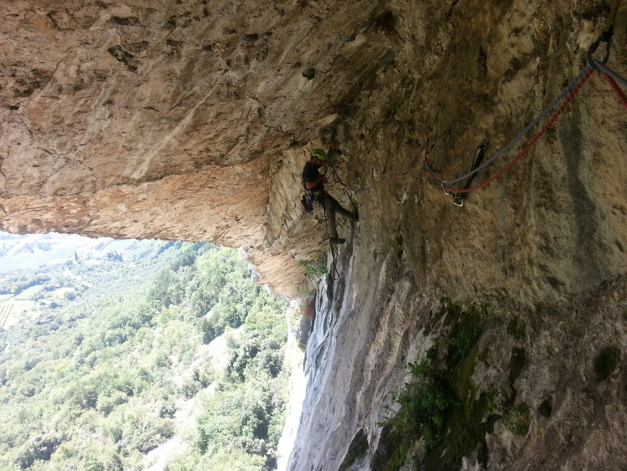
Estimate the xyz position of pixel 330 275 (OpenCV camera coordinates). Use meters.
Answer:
(0.38, 0.90, 8.56)

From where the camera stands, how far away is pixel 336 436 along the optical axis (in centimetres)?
616

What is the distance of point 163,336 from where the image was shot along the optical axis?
57469 millimetres

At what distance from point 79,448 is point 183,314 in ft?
77.7

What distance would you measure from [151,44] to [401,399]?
3.84 metres

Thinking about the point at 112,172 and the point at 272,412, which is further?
the point at 272,412

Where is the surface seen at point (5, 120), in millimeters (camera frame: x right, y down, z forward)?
(-2641, -982, 3262)

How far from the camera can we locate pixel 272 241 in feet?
29.0

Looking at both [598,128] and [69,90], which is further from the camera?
[69,90]

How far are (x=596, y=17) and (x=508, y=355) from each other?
86.8 inches

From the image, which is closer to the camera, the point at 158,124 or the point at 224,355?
the point at 158,124

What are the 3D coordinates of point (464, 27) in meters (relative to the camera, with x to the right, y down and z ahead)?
(1.28, -1.76, 3.22)

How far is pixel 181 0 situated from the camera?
2.76 meters

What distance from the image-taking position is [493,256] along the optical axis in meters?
3.13

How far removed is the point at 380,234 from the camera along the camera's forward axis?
5.34 m

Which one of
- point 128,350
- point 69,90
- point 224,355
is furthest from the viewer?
point 128,350

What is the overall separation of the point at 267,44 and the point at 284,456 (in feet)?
43.7

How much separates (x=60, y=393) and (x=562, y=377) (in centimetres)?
6618

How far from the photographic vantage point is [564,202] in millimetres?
2395

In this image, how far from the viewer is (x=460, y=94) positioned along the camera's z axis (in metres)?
3.35

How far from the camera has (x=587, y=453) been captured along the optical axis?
80.6 inches

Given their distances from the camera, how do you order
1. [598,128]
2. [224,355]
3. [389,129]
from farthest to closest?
1. [224,355]
2. [389,129]
3. [598,128]

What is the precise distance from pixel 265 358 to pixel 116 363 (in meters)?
41.1
